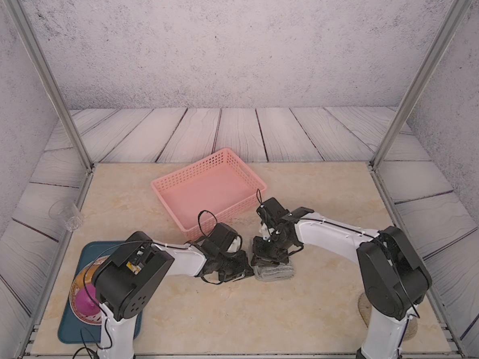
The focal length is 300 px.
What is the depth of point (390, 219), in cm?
106.5
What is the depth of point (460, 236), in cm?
85.2
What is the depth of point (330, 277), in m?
0.926
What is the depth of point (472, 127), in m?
0.803
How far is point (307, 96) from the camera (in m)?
1.048
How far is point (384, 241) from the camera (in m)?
0.542
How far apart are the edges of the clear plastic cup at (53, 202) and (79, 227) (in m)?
0.119
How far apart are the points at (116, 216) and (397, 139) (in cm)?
107.7
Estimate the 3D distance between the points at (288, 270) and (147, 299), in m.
0.495
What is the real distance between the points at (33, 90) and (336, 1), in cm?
91.5
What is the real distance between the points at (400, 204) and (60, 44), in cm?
126.4
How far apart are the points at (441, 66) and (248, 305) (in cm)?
91.1
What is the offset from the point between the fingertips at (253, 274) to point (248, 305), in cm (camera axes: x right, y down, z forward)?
-1.9, 7.2, -5.2
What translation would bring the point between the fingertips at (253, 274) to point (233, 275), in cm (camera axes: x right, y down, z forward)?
-6.4, -2.0, -7.6
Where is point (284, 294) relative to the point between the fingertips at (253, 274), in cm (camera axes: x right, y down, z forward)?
8.7, 4.9, -3.1
